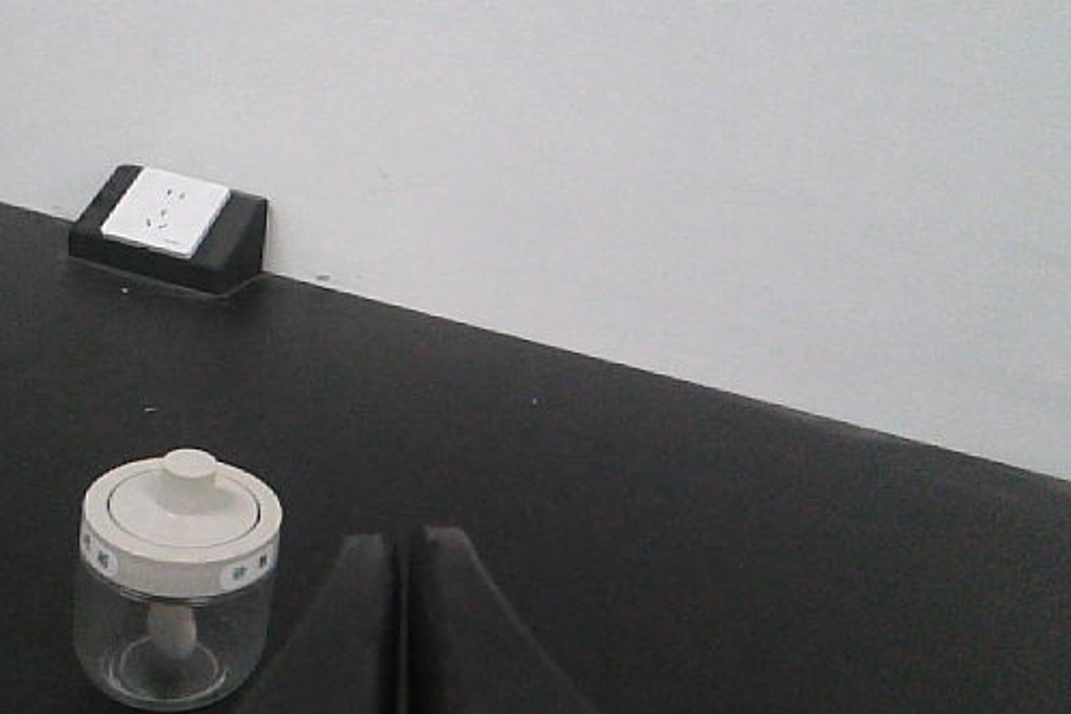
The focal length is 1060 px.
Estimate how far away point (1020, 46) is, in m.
0.74
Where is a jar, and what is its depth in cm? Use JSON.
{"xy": [177, 583], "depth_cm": 40.7}
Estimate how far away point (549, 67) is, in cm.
83.9
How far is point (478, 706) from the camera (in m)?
0.08
